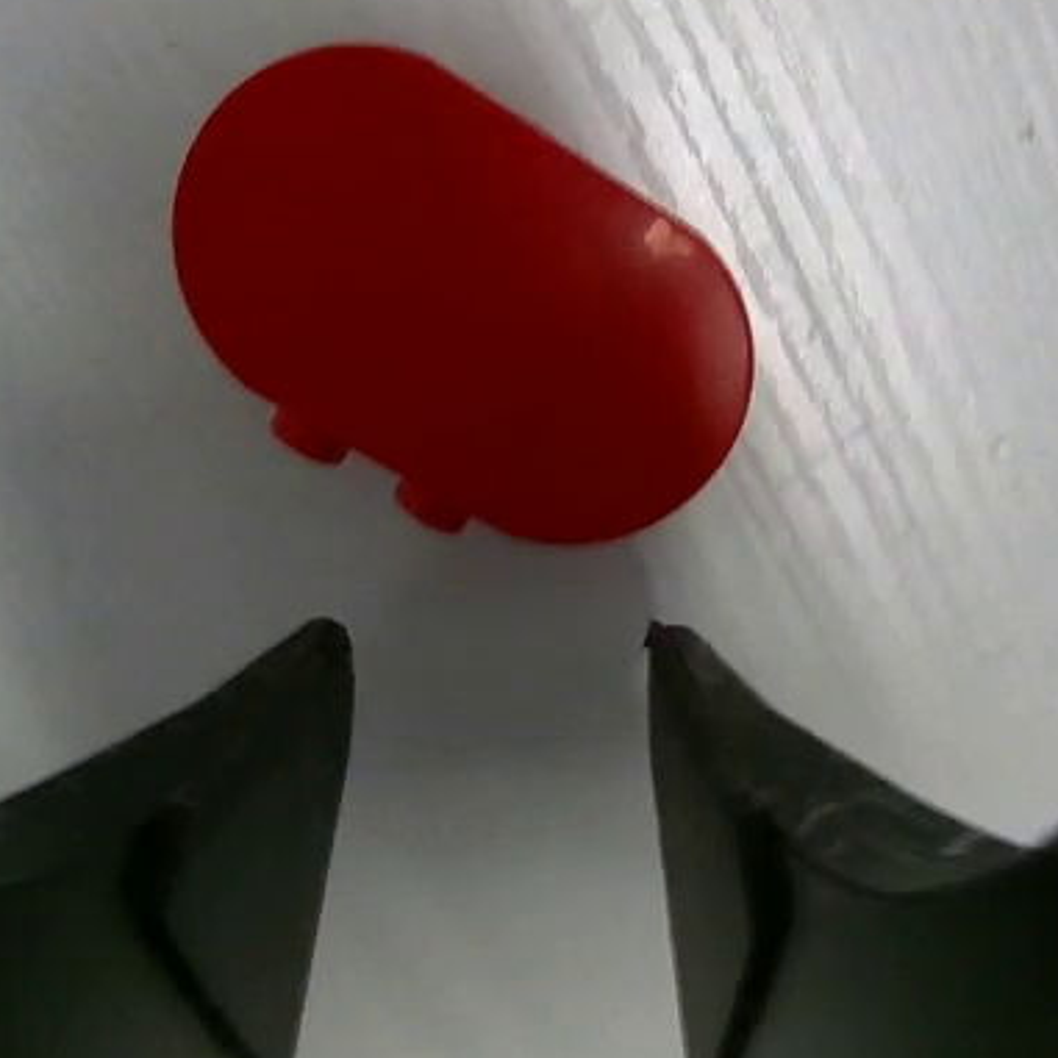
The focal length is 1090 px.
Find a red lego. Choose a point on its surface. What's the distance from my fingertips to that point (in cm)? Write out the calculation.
Where the fingertips would meet: pixel (495, 647), depth ≈ 14.9 cm
Red lego: pixel (459, 376), depth ≈ 13.1 cm
Ahead = object depth - fingertip depth = 13.1 - 14.9 = -1.8 cm
Right of the fingertips ≈ -0.4 cm
Down from the fingertips ≈ -3.4 cm
Distance = √(ahead² + right² + down²) = √((-1.8)² + (-0.4)² + (-3.4)²) = 3.9 cm
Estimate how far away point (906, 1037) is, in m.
0.054
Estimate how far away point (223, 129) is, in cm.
12.4
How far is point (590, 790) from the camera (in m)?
0.166
